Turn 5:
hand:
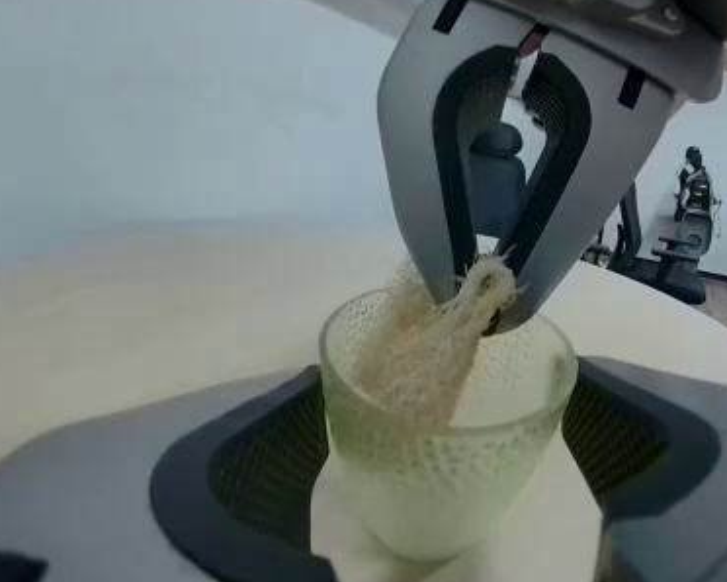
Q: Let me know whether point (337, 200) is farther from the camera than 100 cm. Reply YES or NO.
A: NO
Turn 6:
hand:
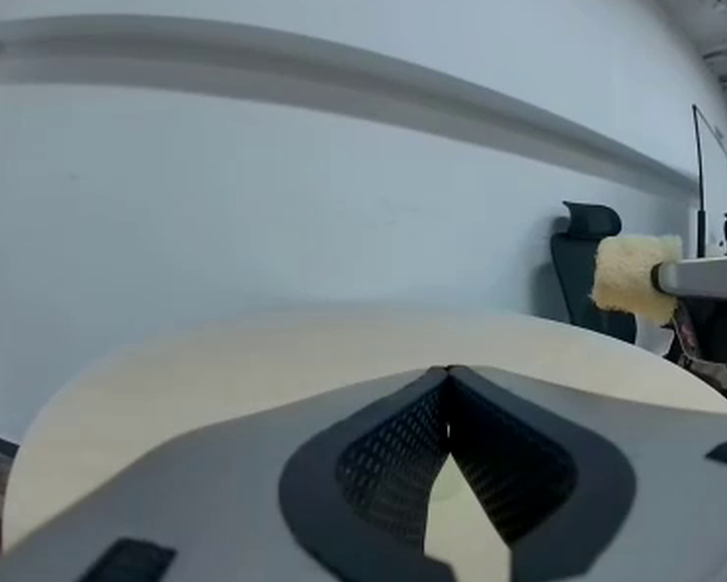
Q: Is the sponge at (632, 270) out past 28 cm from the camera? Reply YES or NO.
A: NO
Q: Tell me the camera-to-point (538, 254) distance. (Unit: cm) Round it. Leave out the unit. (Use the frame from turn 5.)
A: 9
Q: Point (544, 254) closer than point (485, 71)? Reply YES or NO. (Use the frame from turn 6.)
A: NO
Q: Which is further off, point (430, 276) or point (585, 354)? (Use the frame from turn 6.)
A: point (430, 276)
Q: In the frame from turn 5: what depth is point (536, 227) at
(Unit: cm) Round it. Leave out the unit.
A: 9
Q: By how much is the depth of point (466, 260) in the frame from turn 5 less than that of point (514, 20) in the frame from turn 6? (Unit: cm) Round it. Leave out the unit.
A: 53
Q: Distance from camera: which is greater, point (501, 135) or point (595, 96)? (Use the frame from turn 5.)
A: point (501, 135)
